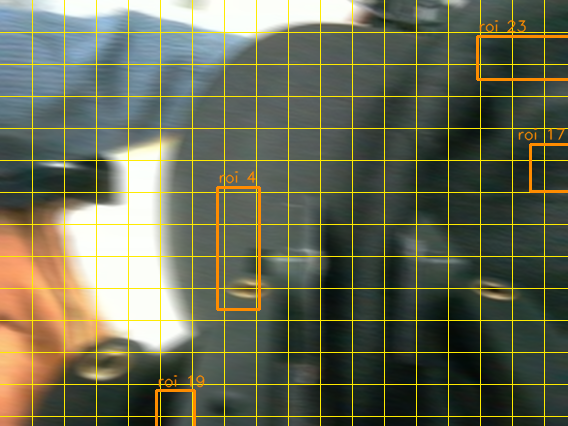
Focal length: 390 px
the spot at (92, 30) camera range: 278 mm.
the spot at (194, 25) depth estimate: 309 mm.
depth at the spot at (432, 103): 99 mm.
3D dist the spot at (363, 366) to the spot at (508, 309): 34 mm.
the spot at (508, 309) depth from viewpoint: 64 mm.
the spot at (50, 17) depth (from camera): 270 mm.
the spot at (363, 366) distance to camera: 84 mm.
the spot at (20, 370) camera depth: 324 mm.
